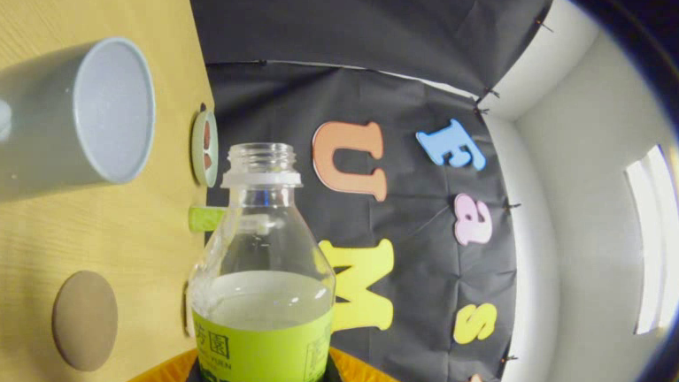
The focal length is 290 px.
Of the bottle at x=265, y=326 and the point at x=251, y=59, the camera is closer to the bottle at x=265, y=326.
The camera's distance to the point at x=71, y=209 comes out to 0.165m.
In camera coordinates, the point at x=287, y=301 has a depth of 0.089m.
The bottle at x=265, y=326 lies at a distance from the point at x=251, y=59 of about 1.115m.
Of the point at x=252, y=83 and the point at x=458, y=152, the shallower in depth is the point at x=252, y=83.
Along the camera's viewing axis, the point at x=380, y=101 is 1.124m out.
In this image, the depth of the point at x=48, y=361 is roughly 0.081m.
